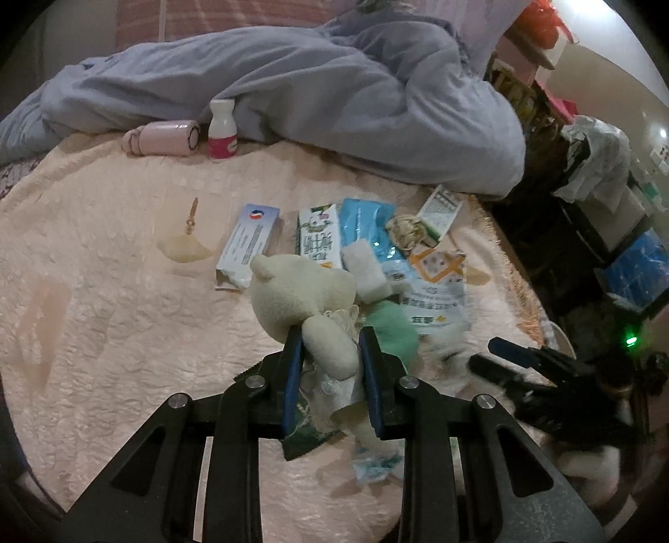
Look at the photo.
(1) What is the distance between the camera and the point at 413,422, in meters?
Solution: 0.061 meters
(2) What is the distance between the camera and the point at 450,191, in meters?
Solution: 0.396 meters
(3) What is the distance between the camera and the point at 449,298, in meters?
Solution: 0.270 meters
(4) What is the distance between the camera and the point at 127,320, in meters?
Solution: 0.203 meters
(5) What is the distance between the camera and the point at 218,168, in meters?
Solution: 0.345 meters
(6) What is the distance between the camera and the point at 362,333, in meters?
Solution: 0.112 meters
